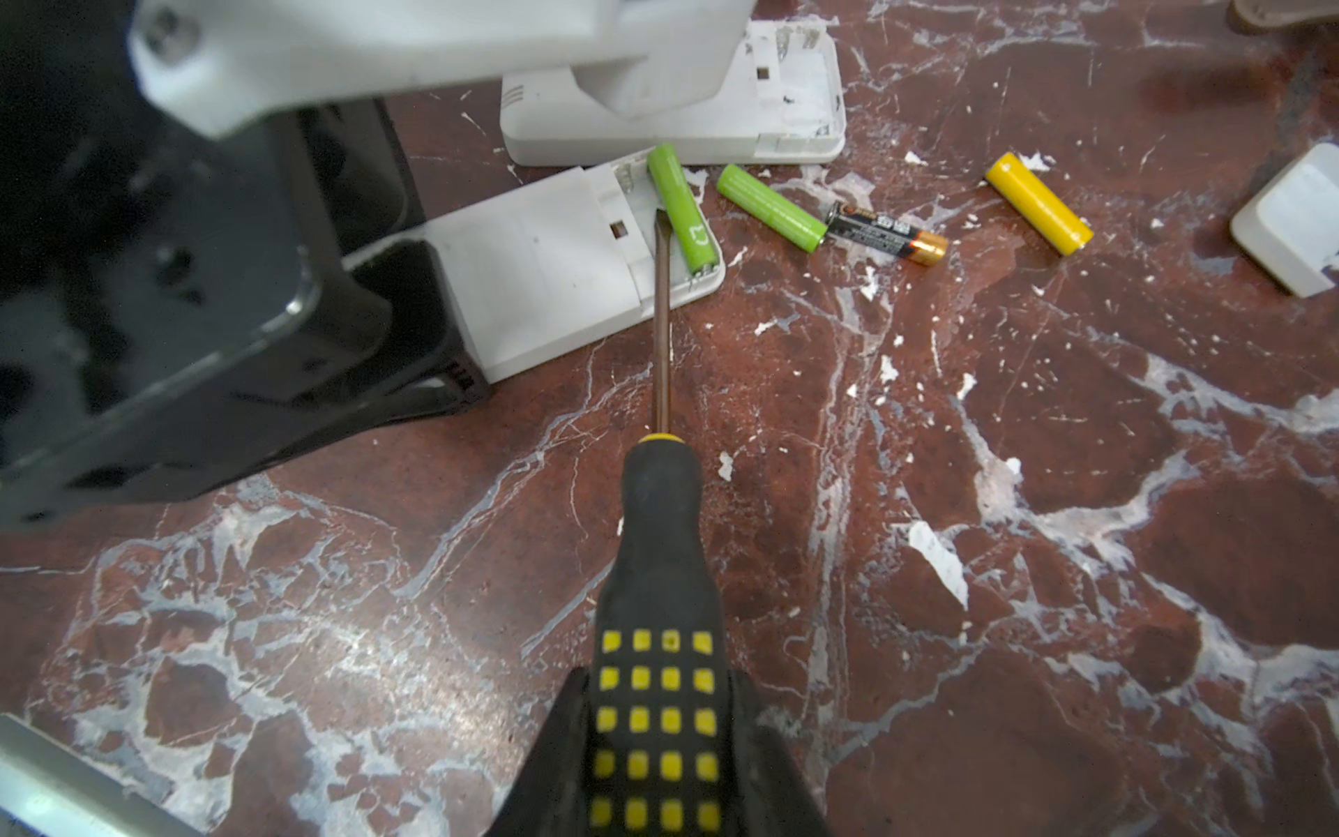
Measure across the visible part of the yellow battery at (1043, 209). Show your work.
Physical span: about 4.3 cm
Opposite edges: (995, 163), (1082, 247)
Span in pixels = sqrt((1082 - 995)^2 + (247 - 163)^2) = 121 px
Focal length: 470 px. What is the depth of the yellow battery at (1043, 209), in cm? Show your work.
Distance from the camera = focal length * physical span / span in pixels = 470 * 4.3 / 121 = 16.7 cm
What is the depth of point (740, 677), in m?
0.07
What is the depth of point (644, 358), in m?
0.17
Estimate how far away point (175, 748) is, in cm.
13.3
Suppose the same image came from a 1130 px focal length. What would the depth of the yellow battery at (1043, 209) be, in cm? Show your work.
Distance from the camera = focal length * physical span / span in pixels = 1130 * 4.3 / 121 = 40.2 cm
